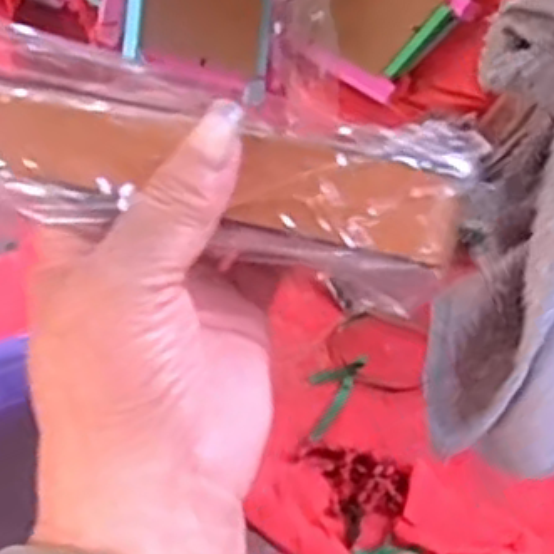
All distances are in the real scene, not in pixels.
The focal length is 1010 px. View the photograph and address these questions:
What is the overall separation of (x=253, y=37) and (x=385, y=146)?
84.2cm

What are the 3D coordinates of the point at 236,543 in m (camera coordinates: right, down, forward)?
(-0.011, 0.076, 0.291)

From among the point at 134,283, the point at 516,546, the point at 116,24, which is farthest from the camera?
the point at 116,24

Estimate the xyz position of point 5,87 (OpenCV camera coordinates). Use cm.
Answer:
(-7.7, -5.4, 29.3)

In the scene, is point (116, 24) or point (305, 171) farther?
point (116, 24)

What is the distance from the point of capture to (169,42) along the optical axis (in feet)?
3.45

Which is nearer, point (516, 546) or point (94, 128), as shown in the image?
point (94, 128)

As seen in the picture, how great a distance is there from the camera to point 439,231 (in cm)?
29.4

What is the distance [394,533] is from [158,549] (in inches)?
22.56

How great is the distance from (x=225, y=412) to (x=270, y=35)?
852 mm

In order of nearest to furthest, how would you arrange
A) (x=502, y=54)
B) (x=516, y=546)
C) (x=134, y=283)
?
(x=134, y=283), (x=502, y=54), (x=516, y=546)

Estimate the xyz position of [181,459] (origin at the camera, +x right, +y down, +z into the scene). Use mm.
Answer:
(-26, 49, 274)

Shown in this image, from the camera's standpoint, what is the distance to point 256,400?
305mm

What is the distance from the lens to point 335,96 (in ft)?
3.47

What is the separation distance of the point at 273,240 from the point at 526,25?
0.10 m

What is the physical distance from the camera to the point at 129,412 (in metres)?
0.27

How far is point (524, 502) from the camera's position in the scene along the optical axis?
82.2 centimetres

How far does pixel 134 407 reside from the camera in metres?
0.27

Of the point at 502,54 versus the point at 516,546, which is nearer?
the point at 502,54

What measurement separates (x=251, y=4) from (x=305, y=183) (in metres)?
0.86

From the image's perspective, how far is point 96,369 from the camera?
0.880 feet

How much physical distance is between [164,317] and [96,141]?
5.7cm

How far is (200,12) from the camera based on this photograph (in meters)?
1.07
